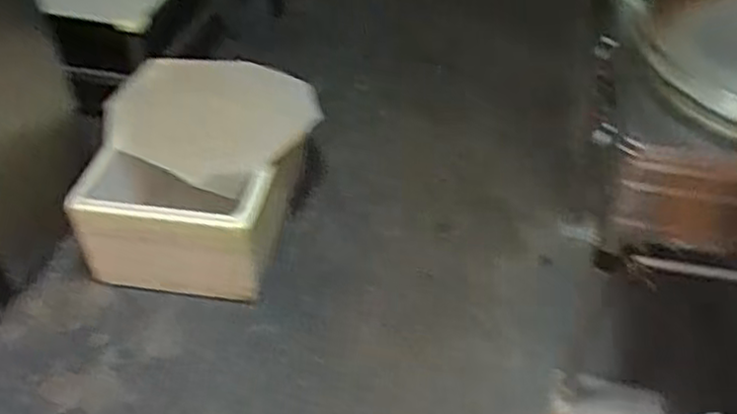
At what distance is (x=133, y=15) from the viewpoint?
194.8cm

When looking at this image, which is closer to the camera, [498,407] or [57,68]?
[498,407]

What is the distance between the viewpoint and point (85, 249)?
1.774 m

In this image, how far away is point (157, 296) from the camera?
1.811 metres

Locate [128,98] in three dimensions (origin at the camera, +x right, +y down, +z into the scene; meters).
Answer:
(-0.641, -0.291, 1.883)

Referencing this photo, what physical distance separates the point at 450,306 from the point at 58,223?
104.8 cm

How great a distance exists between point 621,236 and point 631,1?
59.6cm

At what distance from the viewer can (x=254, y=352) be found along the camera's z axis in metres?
1.736

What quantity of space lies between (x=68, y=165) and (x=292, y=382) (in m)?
0.828

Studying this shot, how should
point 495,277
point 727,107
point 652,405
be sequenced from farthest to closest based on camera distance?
point 495,277
point 652,405
point 727,107

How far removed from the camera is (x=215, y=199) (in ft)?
5.755

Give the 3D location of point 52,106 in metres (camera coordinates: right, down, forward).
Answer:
(-0.831, -0.265, 1.854)

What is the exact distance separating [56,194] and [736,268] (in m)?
1.592

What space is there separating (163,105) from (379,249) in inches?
28.12

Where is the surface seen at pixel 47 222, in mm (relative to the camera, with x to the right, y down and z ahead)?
(-825, 41, 1813)

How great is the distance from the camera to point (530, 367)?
170.9 cm

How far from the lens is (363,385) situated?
5.542 feet

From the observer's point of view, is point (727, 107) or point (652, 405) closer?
point (727, 107)

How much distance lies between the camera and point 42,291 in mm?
1785

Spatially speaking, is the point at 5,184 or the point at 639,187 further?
the point at 5,184

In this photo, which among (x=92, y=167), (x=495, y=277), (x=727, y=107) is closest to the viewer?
(x=727, y=107)

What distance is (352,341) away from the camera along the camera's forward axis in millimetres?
1775

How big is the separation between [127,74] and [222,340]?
2.617ft
